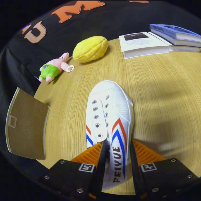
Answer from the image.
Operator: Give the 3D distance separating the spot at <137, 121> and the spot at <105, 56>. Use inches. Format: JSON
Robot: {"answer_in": 12.7}
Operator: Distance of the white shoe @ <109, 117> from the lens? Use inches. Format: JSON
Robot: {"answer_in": 5.6}
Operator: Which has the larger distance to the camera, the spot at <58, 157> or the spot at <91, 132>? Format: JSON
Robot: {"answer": "spot at <58, 157>"}
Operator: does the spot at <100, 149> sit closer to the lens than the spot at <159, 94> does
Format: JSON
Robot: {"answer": true}
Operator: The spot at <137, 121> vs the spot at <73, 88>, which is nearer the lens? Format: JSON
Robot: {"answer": "spot at <137, 121>"}
